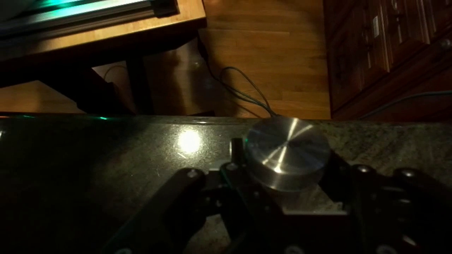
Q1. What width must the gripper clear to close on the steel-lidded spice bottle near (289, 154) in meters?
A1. 0.044

